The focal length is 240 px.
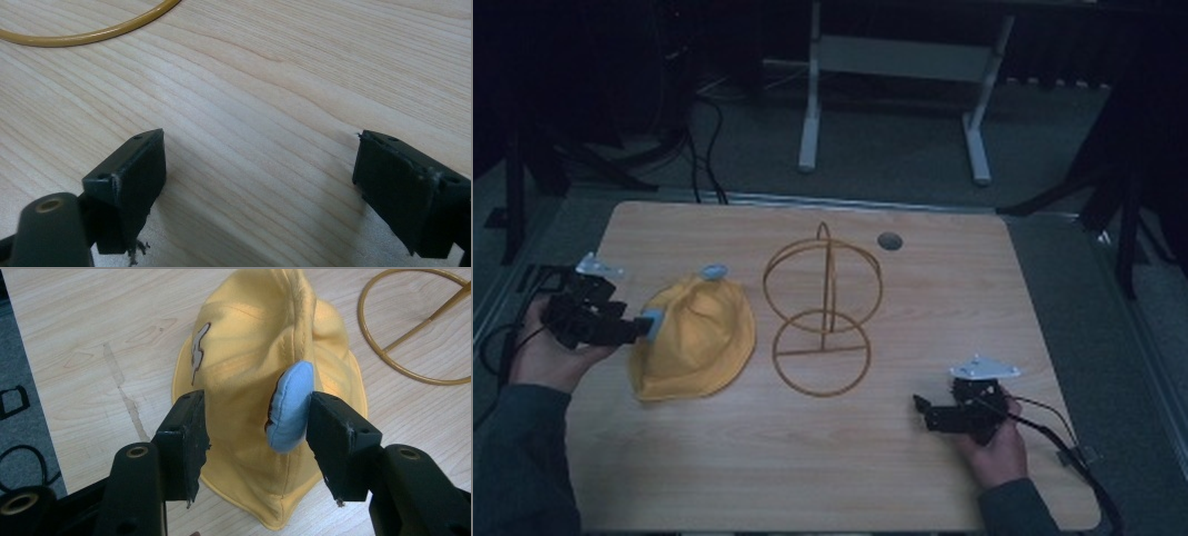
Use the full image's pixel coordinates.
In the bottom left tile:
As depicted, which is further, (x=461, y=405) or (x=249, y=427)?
(x=461, y=405)

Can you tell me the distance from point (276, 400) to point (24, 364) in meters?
1.246

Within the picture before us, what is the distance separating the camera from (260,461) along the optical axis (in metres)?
0.160

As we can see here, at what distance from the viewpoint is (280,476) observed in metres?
0.158

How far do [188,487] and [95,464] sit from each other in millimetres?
196

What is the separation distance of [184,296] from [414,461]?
290 mm

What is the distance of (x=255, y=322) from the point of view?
0.165 meters

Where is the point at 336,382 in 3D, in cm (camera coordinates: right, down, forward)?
(7.1, -1.4, 16.9)

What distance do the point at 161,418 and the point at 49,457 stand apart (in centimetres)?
87.6

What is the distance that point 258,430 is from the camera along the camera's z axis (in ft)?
0.498

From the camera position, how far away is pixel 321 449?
0.091m

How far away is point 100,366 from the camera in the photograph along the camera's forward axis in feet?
0.861

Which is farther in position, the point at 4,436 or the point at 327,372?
the point at 4,436

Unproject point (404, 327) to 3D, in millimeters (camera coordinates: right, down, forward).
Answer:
(196, -87, 277)

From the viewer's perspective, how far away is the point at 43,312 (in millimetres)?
284

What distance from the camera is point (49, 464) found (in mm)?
854

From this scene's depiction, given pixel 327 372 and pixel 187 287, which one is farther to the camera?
pixel 187 287
